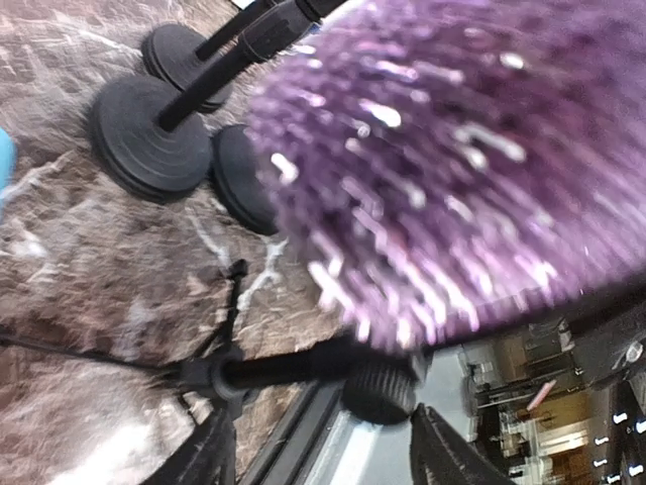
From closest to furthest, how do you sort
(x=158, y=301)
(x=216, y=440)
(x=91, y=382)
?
(x=216, y=440), (x=91, y=382), (x=158, y=301)

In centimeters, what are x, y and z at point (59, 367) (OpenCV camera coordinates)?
(-12.9, 6.2, 13.5)

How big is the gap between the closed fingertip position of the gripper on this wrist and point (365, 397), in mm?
17

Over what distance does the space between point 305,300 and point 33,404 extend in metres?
0.259

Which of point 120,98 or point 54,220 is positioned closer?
point 54,220

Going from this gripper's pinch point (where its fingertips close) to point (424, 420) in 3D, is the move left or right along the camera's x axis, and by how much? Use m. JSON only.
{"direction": "right", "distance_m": 0.027}

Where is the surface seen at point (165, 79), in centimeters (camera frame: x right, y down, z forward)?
(-12.7, -14.0, 25.4)

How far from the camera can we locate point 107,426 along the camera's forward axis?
14.3cm

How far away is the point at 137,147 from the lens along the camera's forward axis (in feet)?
0.672

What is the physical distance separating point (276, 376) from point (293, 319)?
0.183 m

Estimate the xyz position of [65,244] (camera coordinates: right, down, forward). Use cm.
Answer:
(-14.0, 0.0, 16.0)

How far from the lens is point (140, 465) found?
0.148 meters

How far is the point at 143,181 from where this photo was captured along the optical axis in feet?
0.676

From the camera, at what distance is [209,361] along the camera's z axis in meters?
0.147

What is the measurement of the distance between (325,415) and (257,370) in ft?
0.658

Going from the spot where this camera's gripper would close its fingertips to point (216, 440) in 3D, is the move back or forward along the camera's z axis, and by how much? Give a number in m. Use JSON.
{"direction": "back", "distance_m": 0.017}

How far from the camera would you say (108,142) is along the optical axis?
7.37 inches

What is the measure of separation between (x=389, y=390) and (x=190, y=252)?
0.192m

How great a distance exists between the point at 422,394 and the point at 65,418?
0.526 meters

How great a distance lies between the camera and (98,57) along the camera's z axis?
0.687 ft

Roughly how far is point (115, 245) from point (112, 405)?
96mm

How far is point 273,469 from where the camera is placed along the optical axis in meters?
0.223

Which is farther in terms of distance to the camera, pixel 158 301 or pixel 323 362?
pixel 158 301

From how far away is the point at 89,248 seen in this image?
0.566ft

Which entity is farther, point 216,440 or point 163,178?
point 163,178

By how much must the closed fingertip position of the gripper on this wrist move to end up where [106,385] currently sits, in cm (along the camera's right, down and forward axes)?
(-11.5, 2.2, 6.1)

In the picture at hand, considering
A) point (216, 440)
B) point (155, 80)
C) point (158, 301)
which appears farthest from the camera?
point (155, 80)
